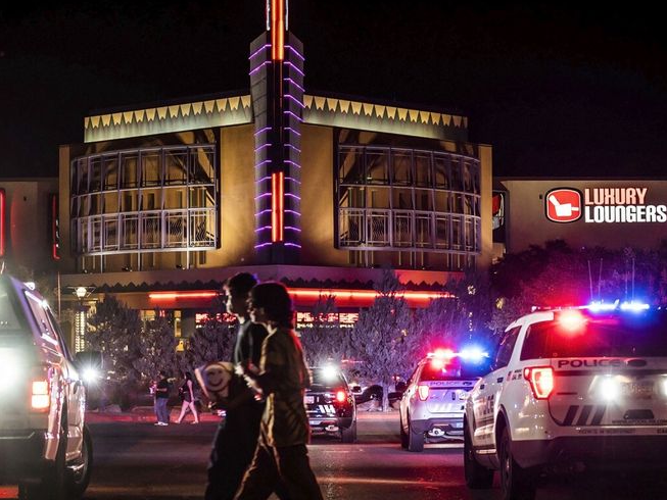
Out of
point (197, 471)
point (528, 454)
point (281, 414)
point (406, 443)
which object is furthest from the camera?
point (406, 443)

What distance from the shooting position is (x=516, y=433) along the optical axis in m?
13.7

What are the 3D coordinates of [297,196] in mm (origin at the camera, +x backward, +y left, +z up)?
(-80004, 1960, 2939)

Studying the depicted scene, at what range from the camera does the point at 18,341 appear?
446 inches

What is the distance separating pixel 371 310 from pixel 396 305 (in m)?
1.03

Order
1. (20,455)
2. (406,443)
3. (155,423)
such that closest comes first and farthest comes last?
(20,455) → (406,443) → (155,423)

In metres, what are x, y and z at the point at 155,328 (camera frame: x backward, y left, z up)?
(-60.80, 7.42, -3.26)

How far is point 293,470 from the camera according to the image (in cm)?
926

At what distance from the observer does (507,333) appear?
15.5 m

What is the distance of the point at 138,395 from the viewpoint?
5834 centimetres

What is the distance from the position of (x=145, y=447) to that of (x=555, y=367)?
1559 centimetres

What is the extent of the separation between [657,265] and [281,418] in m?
41.1

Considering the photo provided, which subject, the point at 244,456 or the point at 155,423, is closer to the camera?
the point at 244,456

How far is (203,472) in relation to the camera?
1953 cm

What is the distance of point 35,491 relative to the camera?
1163 centimetres

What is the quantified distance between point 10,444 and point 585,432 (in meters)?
5.15

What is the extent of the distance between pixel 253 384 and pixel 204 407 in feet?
4.97

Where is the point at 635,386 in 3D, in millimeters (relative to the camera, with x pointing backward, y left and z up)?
(-13219, -2761, -1245)

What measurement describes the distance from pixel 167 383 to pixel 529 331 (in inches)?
758

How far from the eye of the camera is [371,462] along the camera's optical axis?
21695 mm

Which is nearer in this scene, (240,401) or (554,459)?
(240,401)

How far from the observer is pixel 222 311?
66.1 meters

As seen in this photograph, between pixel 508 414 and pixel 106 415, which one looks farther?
pixel 106 415
